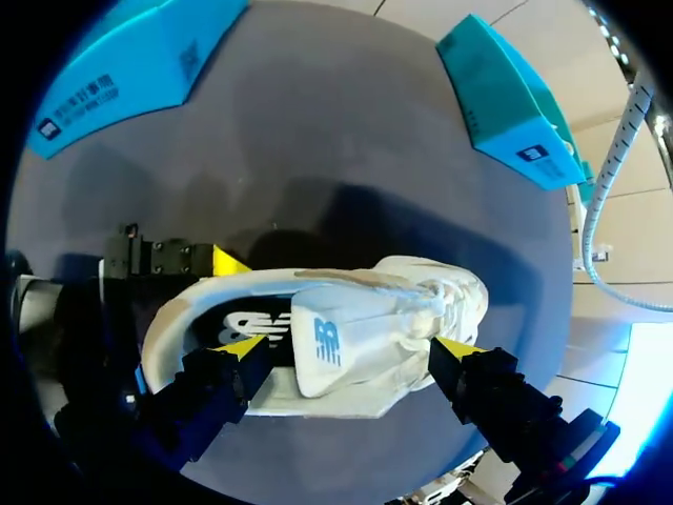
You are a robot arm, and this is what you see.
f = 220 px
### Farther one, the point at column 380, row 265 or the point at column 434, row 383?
the point at column 434, row 383

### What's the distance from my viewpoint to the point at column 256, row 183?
18.1 centimeters

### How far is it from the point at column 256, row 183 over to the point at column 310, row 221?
6.3 centimeters

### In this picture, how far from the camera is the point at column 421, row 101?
25.6 centimeters

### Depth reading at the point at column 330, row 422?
19.5 centimeters

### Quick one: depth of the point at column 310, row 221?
19.8 centimeters

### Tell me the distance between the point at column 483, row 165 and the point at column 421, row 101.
14.4 centimeters

